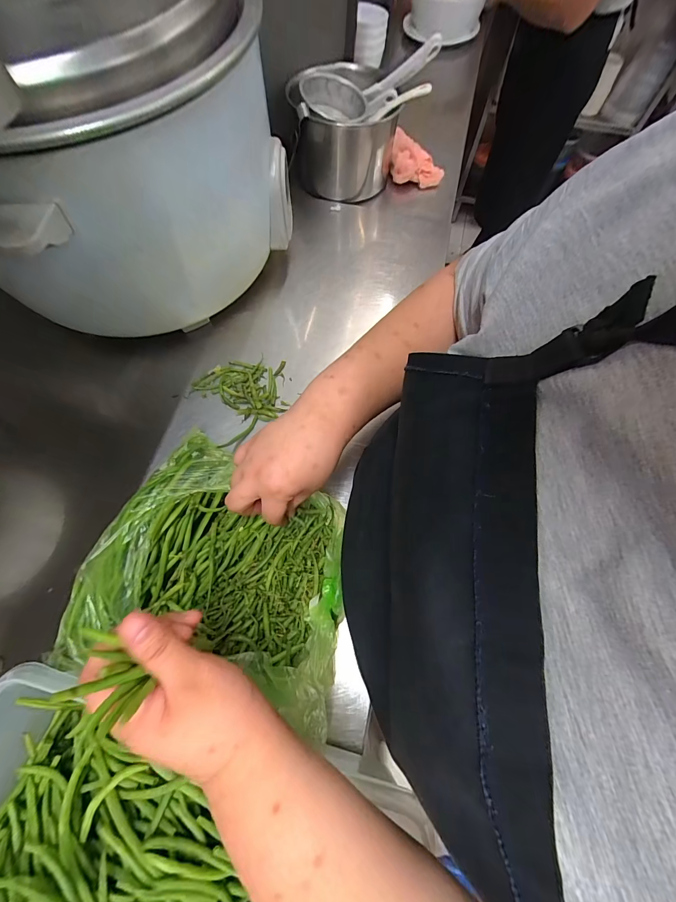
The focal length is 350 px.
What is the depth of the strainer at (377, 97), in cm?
57.3
